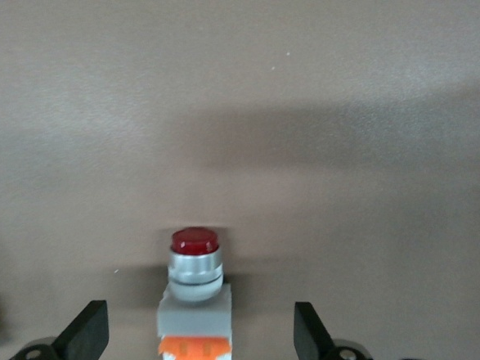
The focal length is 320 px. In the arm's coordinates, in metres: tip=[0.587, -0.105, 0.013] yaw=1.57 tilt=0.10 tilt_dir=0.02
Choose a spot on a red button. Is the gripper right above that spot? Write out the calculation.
Red button: pixel (195, 307)
Where the gripper would land: (201, 319)
Error right in the image ≈ -0.002 m
Error up in the image ≈ 0.010 m
Image right, in the arm's axes = (cos(yaw), sin(yaw)) = (cos(1.57), sin(1.57)) = (0.001, 1.000)
Image up, in the arm's axes = (-sin(yaw), cos(yaw)) = (-1.000, 0.001)
Move = error right × image right + error up × image up = -0.002 × (0.001, 1.000) + 0.010 × (-1.000, 0.001) = (-0.010, -0.002) m
Goal = tip + move = (0.587, -0.105) + (-0.010, -0.002) = (0.577, -0.107) m
Length of the move = √((-0.010)² + (-0.002)²) = 0.010 m
Lined up (within 0.02 m)? 0.010 < 0.02, so yes
